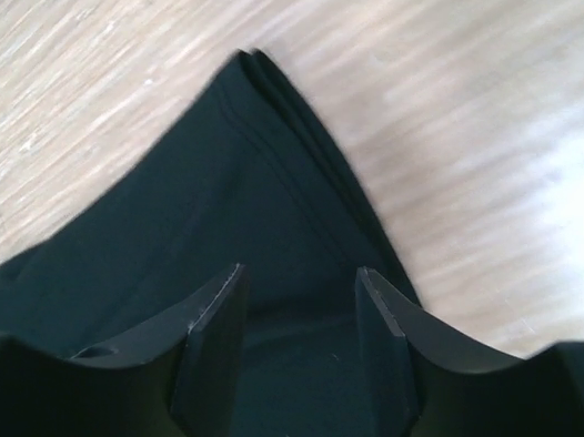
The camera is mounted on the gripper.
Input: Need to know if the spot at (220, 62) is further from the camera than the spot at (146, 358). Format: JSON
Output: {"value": true}
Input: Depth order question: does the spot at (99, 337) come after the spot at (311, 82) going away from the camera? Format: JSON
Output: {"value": true}
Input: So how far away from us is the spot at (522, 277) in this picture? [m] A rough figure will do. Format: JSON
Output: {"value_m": 0.18}
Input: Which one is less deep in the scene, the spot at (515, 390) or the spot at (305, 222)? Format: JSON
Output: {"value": "spot at (515, 390)"}
